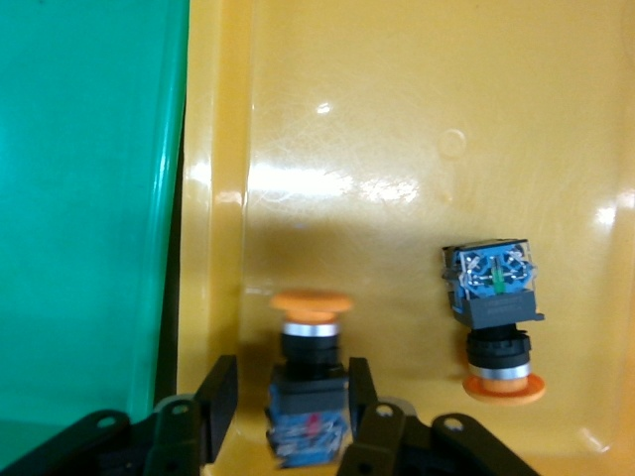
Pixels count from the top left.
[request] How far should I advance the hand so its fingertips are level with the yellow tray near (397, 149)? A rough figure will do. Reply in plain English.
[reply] The forward offset of the yellow tray near (397, 149) from the gripper's fingertips along the gripper's pointing direction is 5 cm.
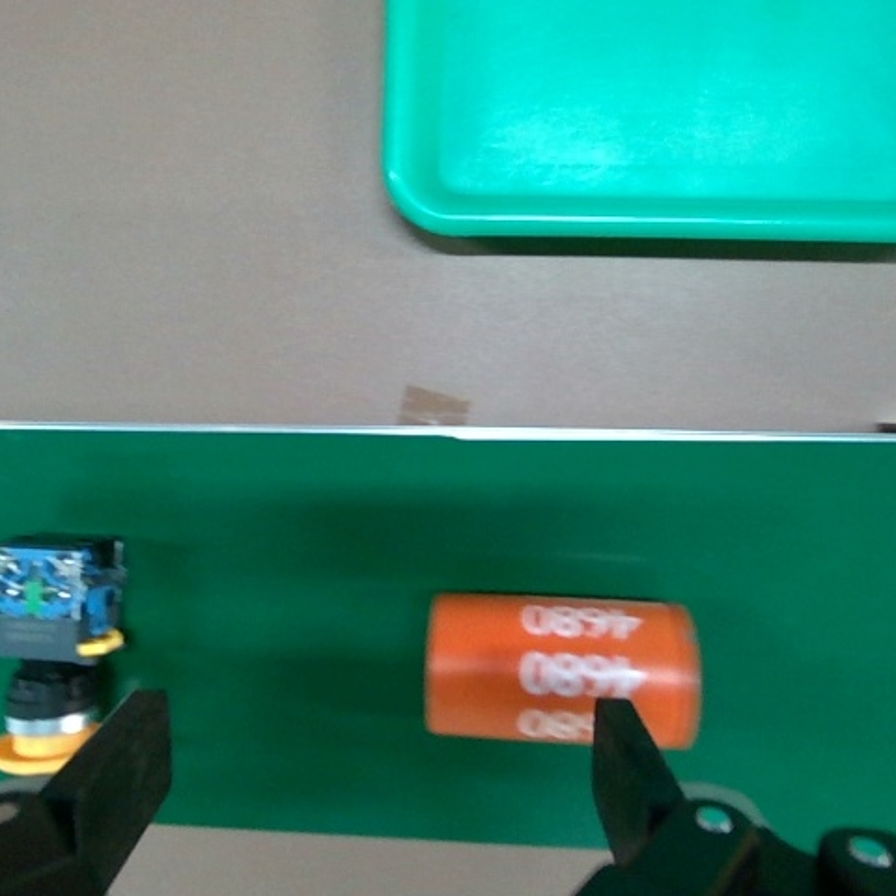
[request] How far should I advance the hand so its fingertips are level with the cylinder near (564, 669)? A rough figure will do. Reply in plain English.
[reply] The forward offset of the cylinder near (564, 669) from the gripper's fingertips along the gripper's pointing direction is 4 cm.
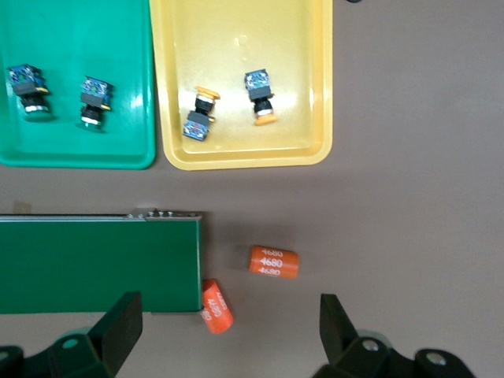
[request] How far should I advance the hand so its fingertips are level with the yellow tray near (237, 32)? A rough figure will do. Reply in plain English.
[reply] The forward offset of the yellow tray near (237, 32) from the gripper's fingertips along the gripper's pointing direction is 34 cm.
